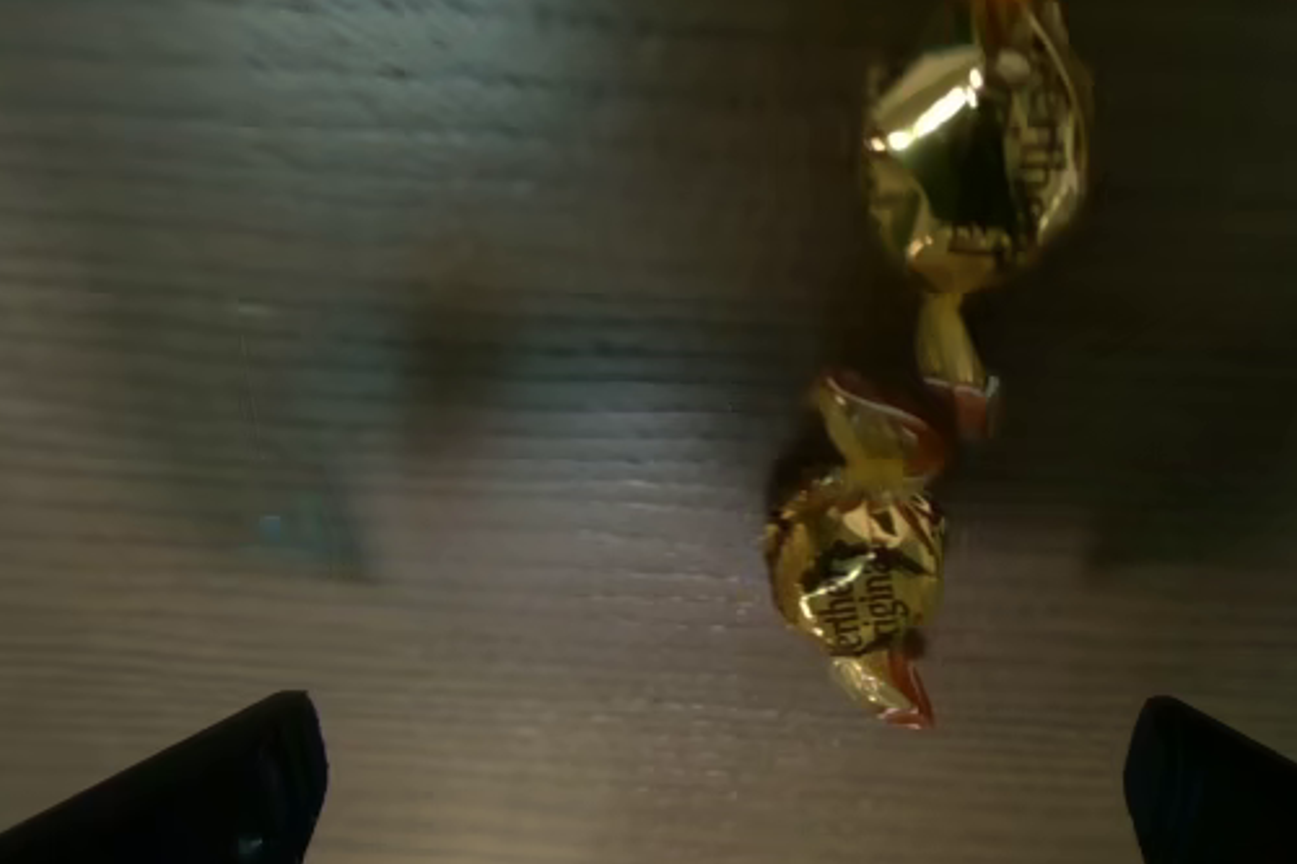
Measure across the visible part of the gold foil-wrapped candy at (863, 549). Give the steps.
Physical size ≈ 2.1 cm
Opposite edges: (765, 543), (939, 555)
Apparent size = √((939 − 765)² + (555 − 543)²) = 174 px
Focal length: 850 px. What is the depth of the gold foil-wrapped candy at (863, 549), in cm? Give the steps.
Distance = focal length × physical size ÷ apparent size = 850 × 2.1 ÷ 174 = 10.3 cm
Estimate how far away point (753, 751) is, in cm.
13.5
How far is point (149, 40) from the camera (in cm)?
7.8
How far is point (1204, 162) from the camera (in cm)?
8.6
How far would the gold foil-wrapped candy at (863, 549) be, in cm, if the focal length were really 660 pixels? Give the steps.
Distance = focal length × physical size ÷ apparent size = 660 × 2.1 ÷ 174 = 8.0 cm
